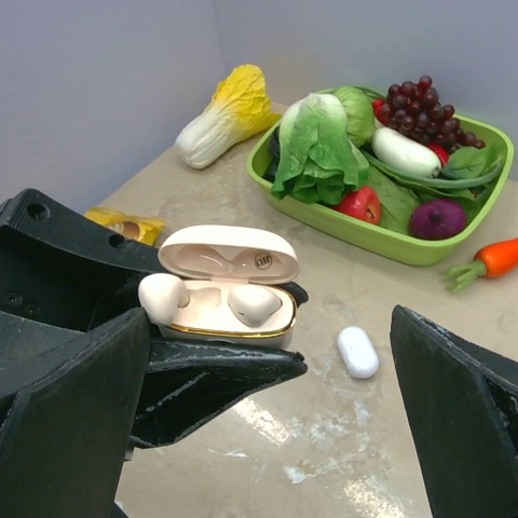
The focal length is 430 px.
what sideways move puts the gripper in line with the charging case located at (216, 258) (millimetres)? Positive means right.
-21
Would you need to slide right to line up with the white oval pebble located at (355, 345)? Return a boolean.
true
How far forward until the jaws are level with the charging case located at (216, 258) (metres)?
0.024
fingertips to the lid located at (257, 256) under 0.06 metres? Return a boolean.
true
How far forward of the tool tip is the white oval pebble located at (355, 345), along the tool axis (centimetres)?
17.2
